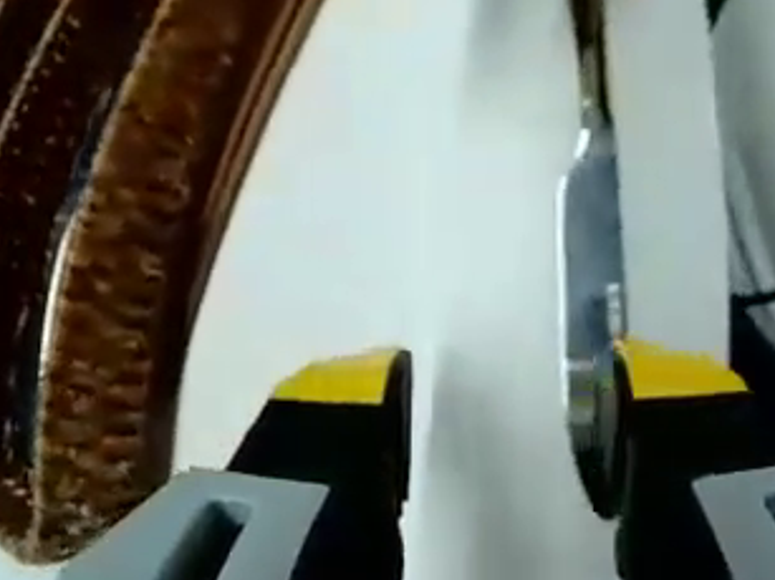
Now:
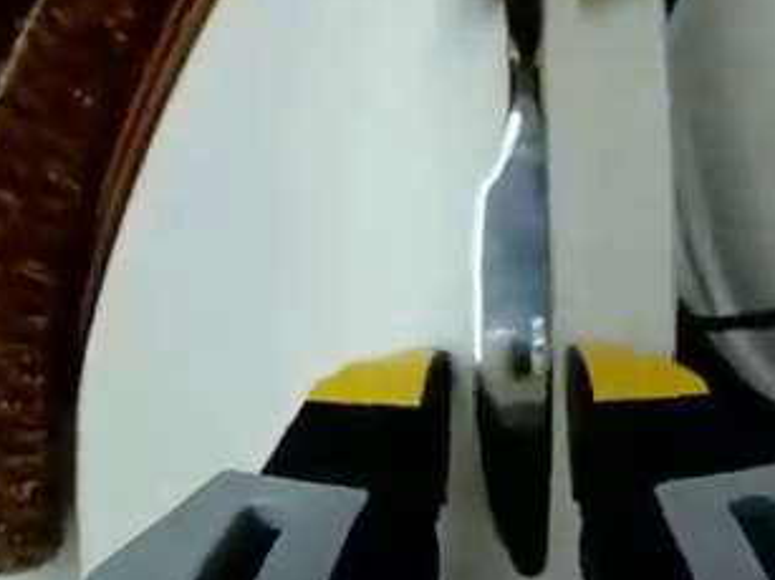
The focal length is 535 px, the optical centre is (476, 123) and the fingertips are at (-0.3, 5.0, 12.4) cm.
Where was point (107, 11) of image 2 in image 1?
[212, 34]
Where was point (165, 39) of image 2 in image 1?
[265, 60]
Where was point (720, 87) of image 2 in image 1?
[761, 92]
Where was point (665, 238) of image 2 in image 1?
[720, 230]
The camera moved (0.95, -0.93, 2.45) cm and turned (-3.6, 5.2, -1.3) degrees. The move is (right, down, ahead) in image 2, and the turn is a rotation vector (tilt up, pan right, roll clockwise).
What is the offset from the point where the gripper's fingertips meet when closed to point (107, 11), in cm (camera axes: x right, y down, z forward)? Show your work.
Match in image 1: (212, 34)
Lens distortion: too large to triangulate
Depth: about 14.6 cm
Right of the camera: about -12.5 cm
Down from the camera: about -3.8 cm
Offset = (right, down, depth) - fingertips = (-12.5, -3.8, 14.6) - (-0.3, 5.0, 12.4) = (-12.2, -8.8, 2.2) cm
Would the fingertips close on that exact spot? no
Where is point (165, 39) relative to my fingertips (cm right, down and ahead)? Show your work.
Match in image 1: (265, 60)
Lens distortion: too large to triangulate
Depth: about 16.4 cm
Right of the camera: about -11.0 cm
Down from the camera: about -3.0 cm
Offset = (right, down, depth) - fingertips = (-11.0, -3.0, 16.4) - (-0.3, 5.0, 12.4) = (-10.7, -8.0, 4.0) cm
Would the fingertips close on that exact spot? no
